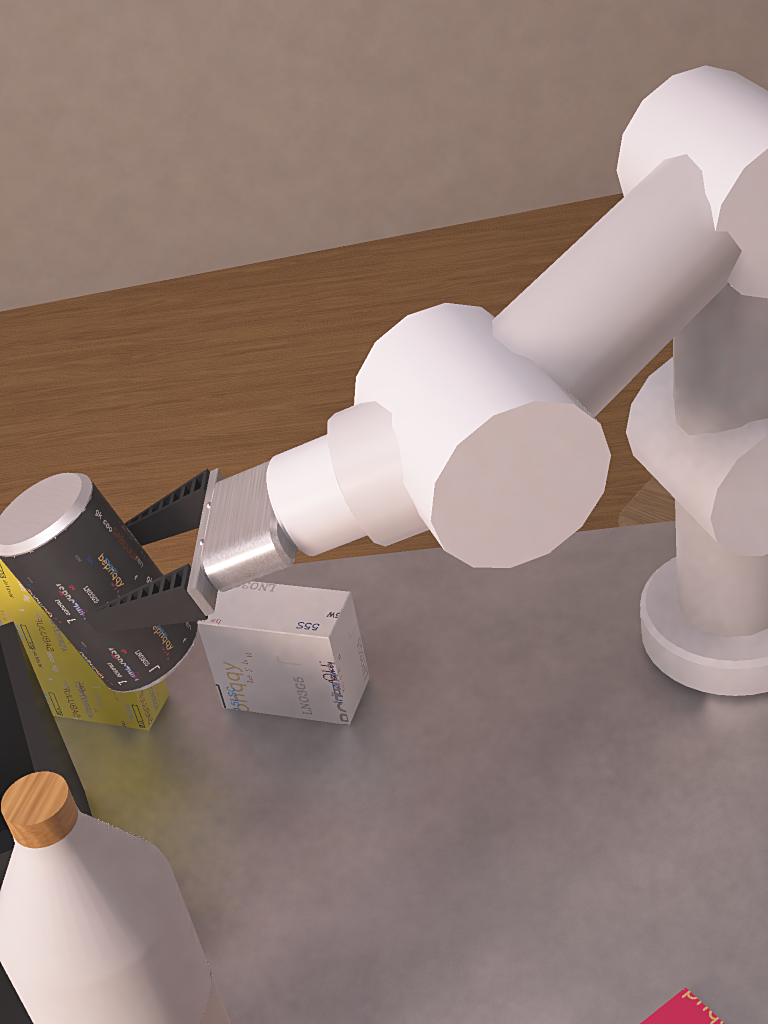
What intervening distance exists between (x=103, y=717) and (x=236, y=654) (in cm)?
12.6

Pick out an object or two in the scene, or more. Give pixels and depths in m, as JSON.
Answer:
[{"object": "can", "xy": [88, 574], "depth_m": 0.805}]

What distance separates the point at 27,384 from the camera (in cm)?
309.2

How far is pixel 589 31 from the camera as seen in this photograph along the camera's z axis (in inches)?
122.59

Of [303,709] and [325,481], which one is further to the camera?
[303,709]

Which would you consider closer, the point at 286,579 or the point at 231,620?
the point at 231,620

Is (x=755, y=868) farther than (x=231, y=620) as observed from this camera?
No

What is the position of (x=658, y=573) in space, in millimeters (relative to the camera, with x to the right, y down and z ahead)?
(206, 46, 1098)

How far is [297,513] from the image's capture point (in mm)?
778

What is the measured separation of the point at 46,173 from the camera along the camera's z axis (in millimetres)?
3164

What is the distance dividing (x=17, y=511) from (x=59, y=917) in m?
0.257

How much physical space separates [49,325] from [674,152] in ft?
8.573

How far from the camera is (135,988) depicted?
67.1 centimetres

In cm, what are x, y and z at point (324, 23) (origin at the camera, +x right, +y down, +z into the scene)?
(-12.3, -101.2, 303.5)

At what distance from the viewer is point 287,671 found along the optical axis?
1052mm

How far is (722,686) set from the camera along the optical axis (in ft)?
3.384

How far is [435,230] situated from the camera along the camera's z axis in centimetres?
335.1

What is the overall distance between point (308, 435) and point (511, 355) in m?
2.061
